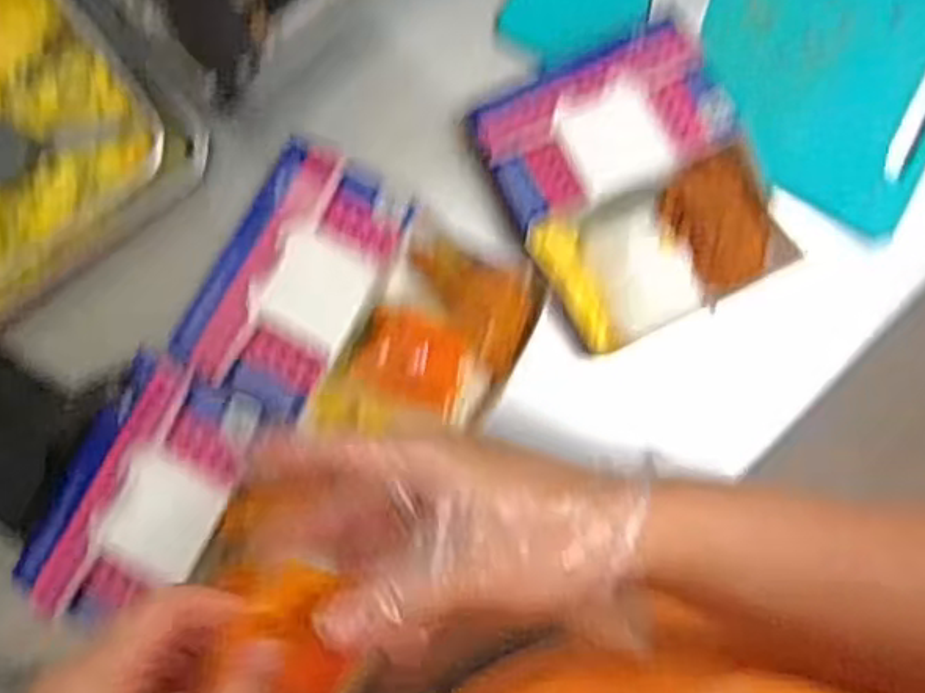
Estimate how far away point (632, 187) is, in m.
0.680
